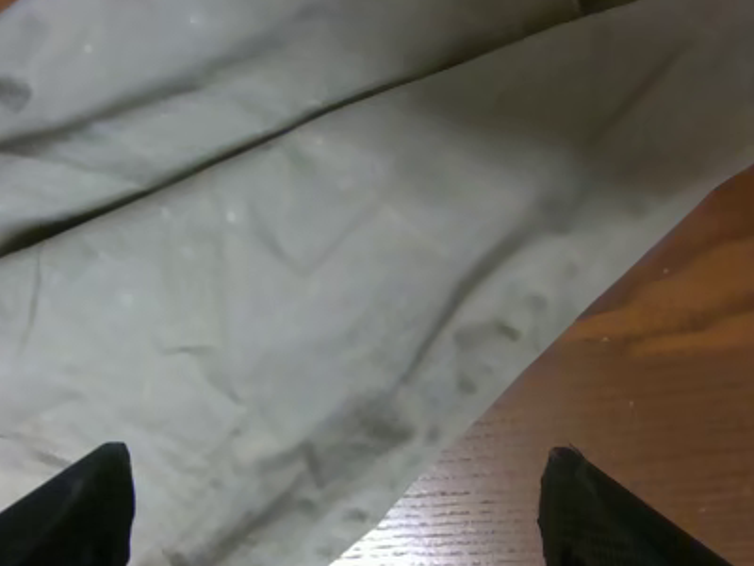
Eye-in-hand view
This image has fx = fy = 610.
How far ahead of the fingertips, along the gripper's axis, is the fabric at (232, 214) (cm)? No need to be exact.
Around 14 centimeters forward.
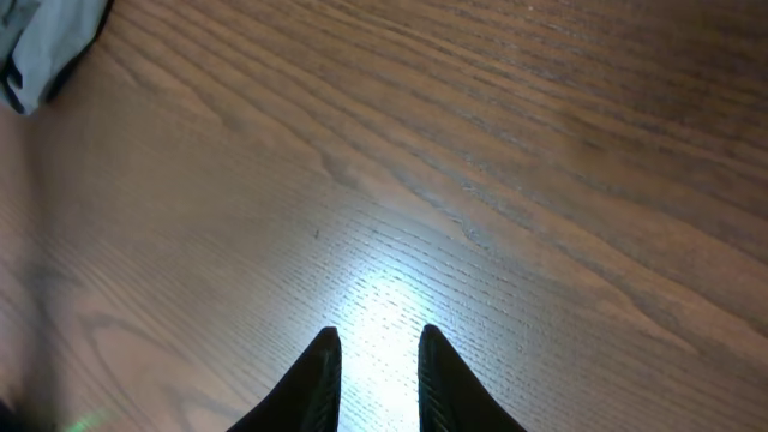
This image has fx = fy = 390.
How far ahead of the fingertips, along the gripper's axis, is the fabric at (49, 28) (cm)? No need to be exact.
Around 23 centimeters forward.
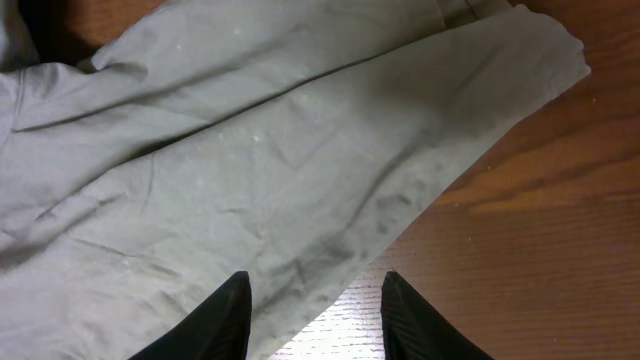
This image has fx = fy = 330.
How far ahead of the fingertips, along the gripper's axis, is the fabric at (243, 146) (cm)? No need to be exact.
Around 14 centimeters forward.
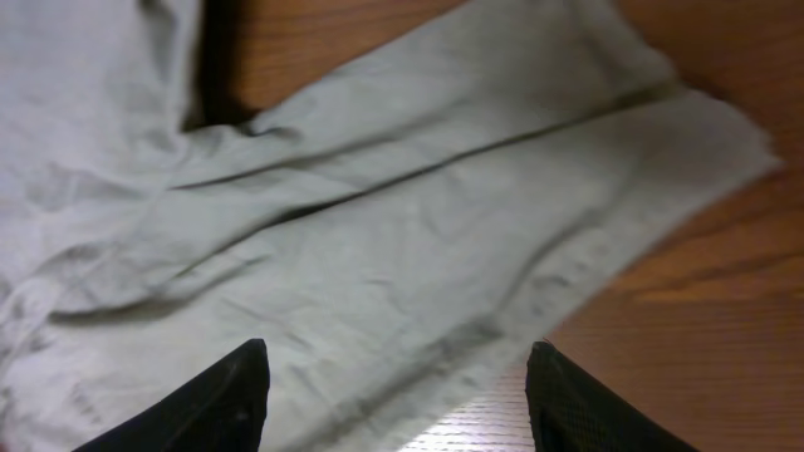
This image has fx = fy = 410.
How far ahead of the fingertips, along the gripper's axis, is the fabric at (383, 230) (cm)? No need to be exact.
Around 18 centimeters forward.
